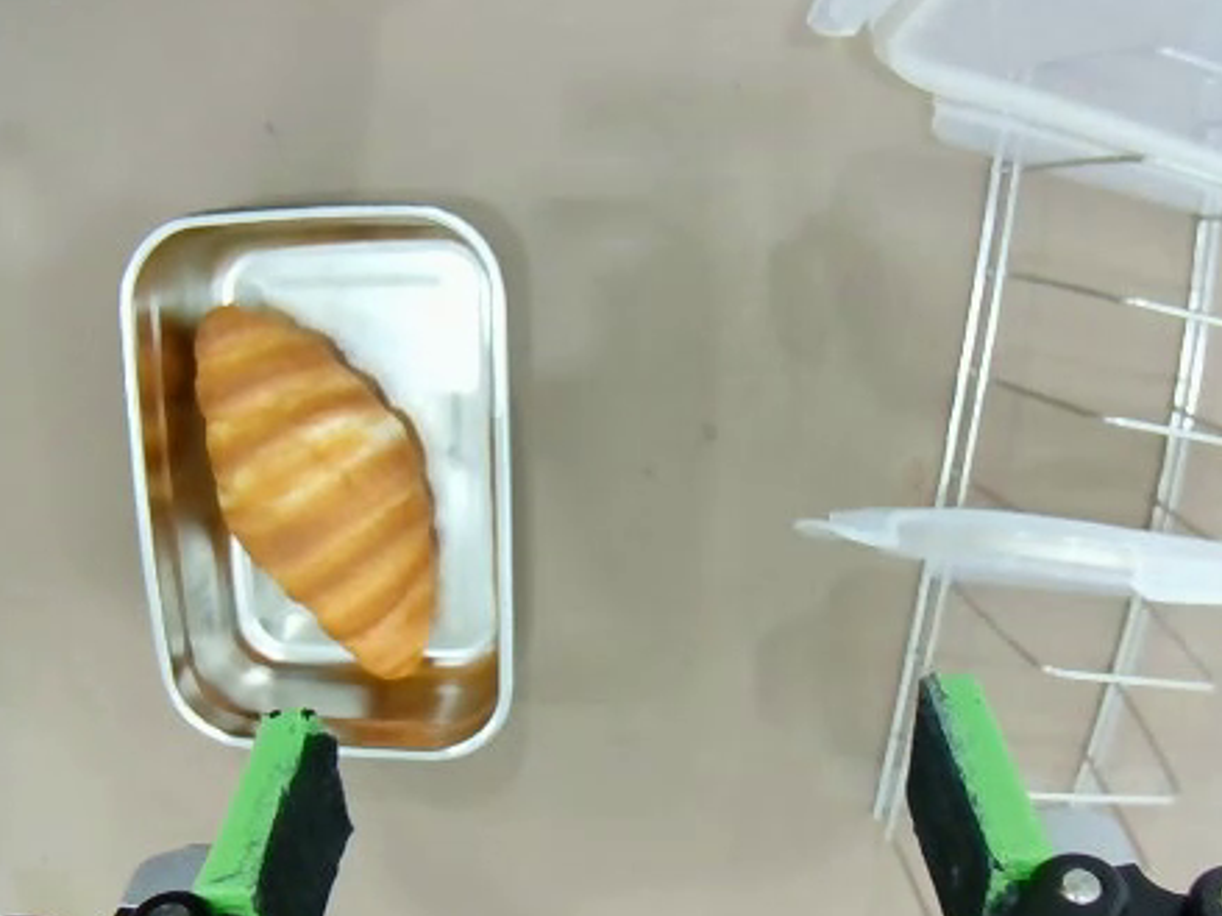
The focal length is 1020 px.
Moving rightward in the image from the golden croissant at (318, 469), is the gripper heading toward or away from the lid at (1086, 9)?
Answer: Toward.
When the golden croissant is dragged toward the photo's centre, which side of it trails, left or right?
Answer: Left.
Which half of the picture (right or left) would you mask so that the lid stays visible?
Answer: Left.
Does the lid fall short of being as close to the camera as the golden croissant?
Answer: No.
